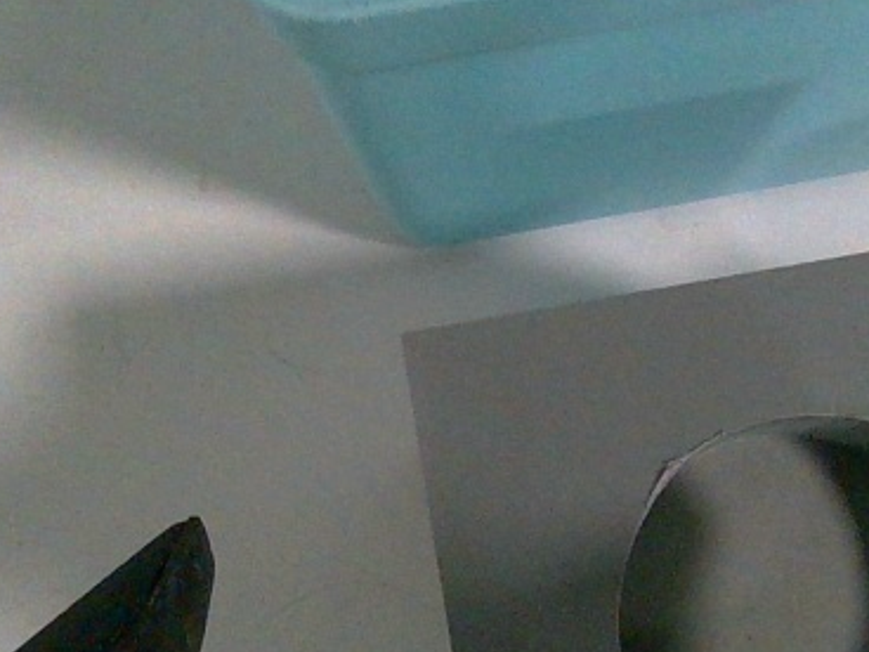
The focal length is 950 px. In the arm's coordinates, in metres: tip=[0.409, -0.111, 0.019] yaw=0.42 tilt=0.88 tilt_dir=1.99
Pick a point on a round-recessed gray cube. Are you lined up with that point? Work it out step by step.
Round-recessed gray cube: pixel (541, 461)
Where the gripper would land if lowered vertically: (565, 542)
Gap right in the image ~ -0.004 m
Gap up in the image ~ 0.009 m
Image right, in the arm's axes = (cos(yaw), sin(yaw)) = (cos(0.42), sin(0.42)) = (0.913, 0.408)
Image up, in the arm's axes = (-sin(yaw), cos(yaw)) = (-0.408, 0.913)
Move = gap right * image right + gap up * image up = -0.004 * (0.913, 0.408) + 0.009 * (-0.408, 0.913) = (-0.007, 0.007) m
Goal = tip + move = (0.409, -0.111) + (-0.007, 0.007) = (0.402, -0.104) m
Length of the move = sqrt((-0.007)**2 + 0.007**2) = 0.010 m
Lined up (within 0.02 m)? 0.010 < 0.02, so yes
